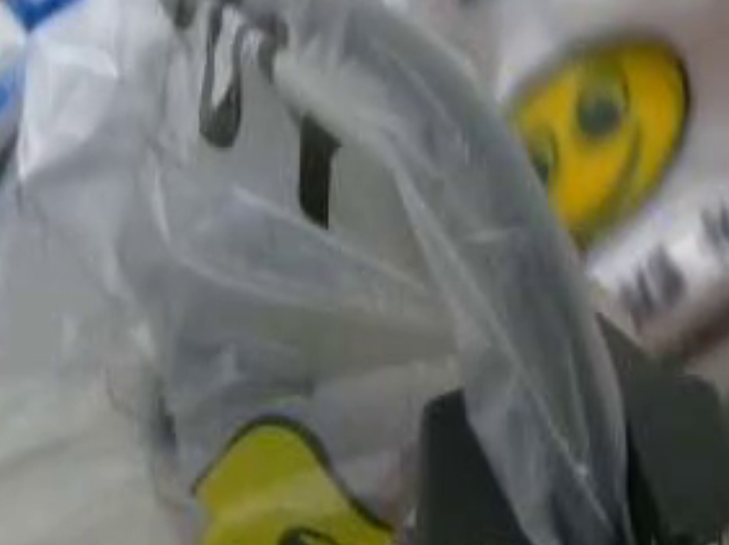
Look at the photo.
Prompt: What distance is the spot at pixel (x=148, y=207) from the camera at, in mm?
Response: Approximately 166 millimetres.

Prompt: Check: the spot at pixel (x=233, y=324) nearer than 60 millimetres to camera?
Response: No.

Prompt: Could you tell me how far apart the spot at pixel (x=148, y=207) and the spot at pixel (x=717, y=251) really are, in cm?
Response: Approximately 27 centimetres.

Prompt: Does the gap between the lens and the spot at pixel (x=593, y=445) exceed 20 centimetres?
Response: No.

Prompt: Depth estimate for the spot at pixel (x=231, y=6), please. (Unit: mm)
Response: Approximately 152 millimetres.

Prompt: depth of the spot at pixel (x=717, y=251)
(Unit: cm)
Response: Approximately 35 centimetres.

